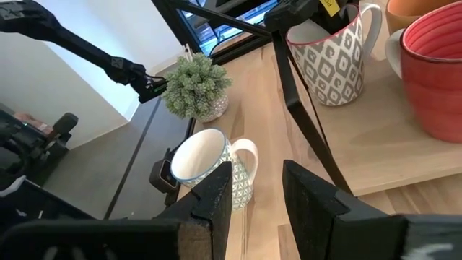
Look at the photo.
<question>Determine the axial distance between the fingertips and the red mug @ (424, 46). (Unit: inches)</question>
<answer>5.4 inches</answer>
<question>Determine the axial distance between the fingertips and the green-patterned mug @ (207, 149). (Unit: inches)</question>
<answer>8.4 inches</answer>
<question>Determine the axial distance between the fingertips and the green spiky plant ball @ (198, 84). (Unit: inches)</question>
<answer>14.2 inches</answer>
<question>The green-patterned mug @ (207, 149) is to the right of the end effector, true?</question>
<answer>No</answer>
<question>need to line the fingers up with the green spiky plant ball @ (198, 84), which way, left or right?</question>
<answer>Left</answer>
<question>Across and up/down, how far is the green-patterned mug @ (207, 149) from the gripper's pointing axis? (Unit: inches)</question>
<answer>Left 2.0 inches, down 3.5 inches</answer>
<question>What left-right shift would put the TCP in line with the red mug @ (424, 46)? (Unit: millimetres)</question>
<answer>Right 166 millimetres</answer>
